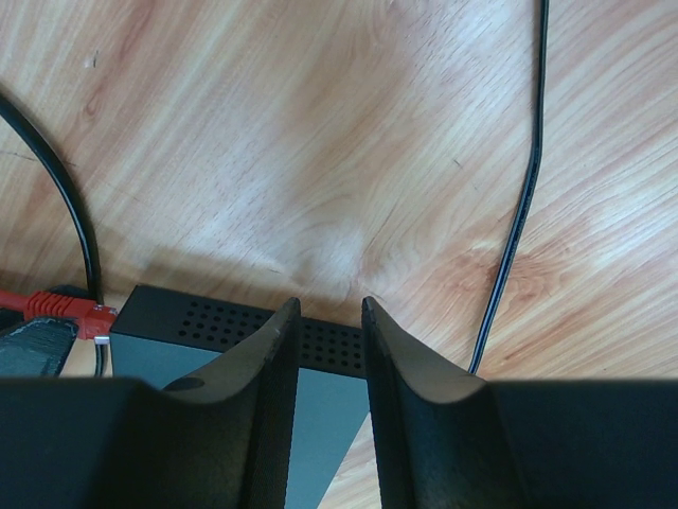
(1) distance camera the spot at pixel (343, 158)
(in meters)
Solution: Looks like 0.128 meters.
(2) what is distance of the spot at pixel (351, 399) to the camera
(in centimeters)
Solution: Looks like 16.7 centimeters.
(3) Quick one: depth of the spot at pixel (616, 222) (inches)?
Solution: It's roughly 5.4 inches from the lens.
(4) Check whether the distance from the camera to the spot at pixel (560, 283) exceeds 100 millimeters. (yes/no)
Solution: Yes.
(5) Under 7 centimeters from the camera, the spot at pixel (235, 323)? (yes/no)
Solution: No.
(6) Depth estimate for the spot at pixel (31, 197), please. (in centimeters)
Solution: 13.8 centimeters, roughly.
